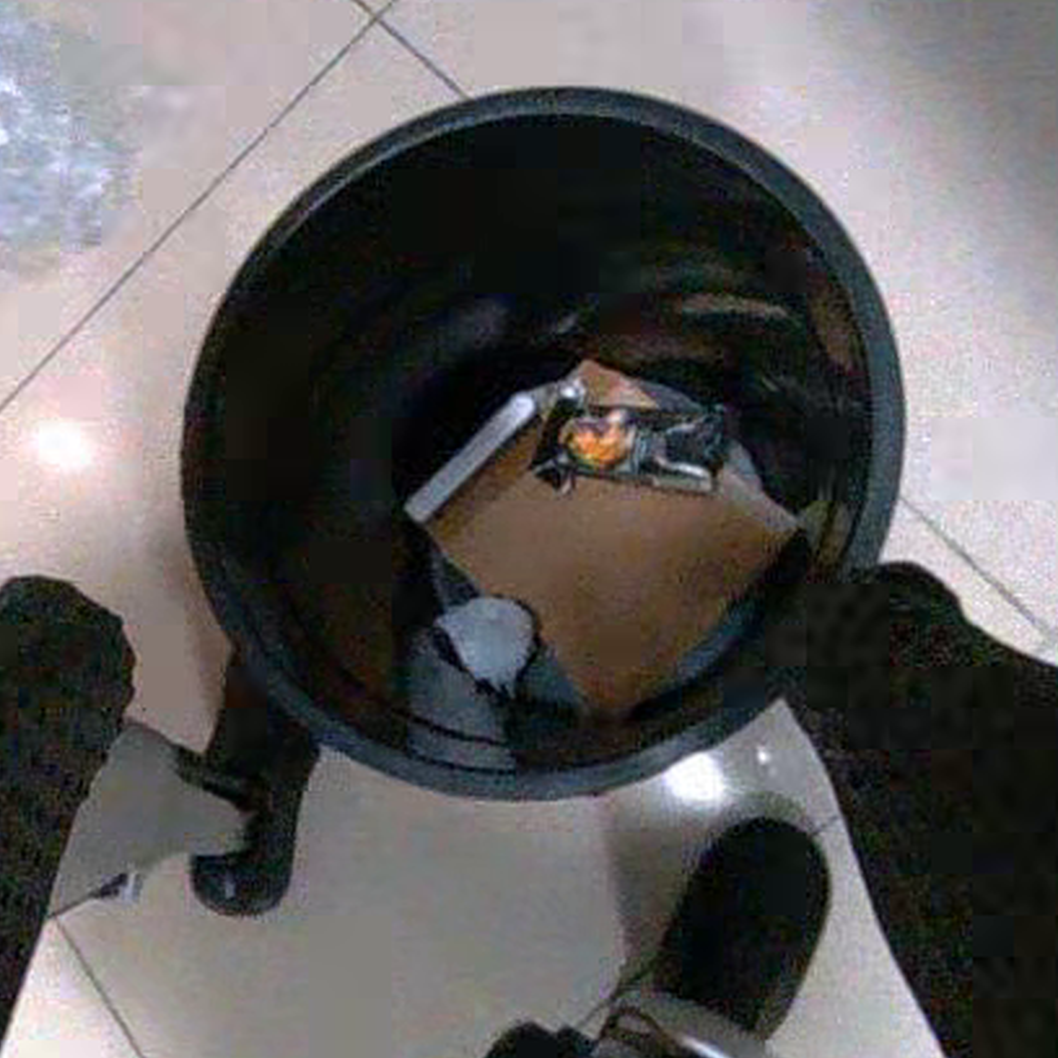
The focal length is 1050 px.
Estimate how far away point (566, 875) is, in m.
0.575
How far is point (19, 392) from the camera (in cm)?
72.4
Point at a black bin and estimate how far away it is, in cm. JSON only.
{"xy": [452, 268], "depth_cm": 47.6}
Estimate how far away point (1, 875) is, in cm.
7.7
